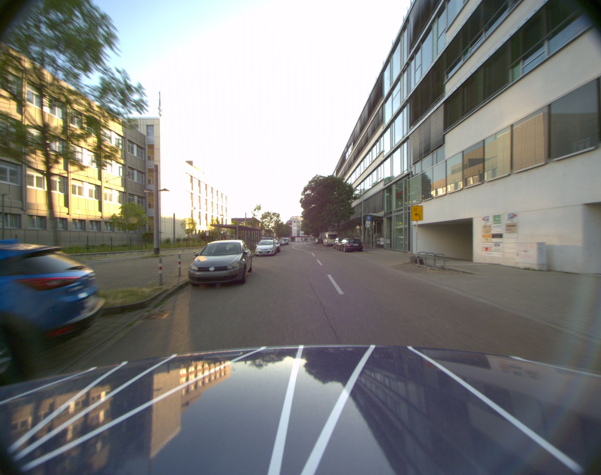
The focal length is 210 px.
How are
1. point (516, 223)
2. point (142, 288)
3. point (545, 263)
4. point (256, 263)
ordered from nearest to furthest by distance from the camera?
point (142, 288) → point (545, 263) → point (516, 223) → point (256, 263)

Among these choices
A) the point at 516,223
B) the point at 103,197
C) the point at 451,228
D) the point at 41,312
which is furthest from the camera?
the point at 103,197

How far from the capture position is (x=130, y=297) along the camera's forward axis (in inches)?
214

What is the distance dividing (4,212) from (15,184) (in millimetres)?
3183

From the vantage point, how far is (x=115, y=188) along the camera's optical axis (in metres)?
33.6

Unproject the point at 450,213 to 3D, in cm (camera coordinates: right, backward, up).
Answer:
(929, -1317, 168)

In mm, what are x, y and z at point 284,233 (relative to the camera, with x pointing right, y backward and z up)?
(-5740, -69875, 1973)

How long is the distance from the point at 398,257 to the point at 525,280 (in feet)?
27.8

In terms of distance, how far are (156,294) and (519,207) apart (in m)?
13.9

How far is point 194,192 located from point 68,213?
3270cm

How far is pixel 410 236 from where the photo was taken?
17.7 meters

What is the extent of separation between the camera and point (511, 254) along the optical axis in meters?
9.33

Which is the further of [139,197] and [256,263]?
[139,197]

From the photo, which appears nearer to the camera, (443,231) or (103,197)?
(443,231)

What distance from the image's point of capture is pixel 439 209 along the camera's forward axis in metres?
14.2

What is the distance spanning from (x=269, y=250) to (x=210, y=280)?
12.3 metres

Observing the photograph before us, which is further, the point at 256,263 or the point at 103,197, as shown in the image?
the point at 103,197

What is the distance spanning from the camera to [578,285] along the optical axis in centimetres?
600

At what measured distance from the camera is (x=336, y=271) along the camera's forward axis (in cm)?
975

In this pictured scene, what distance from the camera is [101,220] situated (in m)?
31.4

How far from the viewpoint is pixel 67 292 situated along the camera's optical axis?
8.88ft

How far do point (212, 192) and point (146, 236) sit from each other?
127 feet

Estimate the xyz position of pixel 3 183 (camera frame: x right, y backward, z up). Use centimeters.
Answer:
(-2991, -2118, 563)
